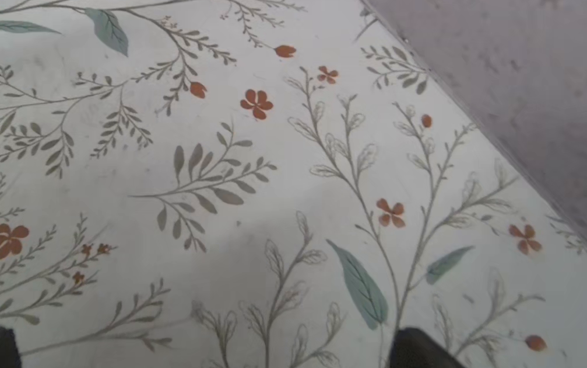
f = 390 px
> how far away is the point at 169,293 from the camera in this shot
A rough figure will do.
15 cm
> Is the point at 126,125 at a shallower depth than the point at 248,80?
yep
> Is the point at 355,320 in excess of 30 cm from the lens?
nope
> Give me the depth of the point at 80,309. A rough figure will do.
14 cm
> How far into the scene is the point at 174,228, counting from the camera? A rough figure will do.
16 cm
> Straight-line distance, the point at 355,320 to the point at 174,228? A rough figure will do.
8 cm
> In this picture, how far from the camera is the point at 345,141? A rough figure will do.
20 cm
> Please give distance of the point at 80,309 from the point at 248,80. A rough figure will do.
13 cm
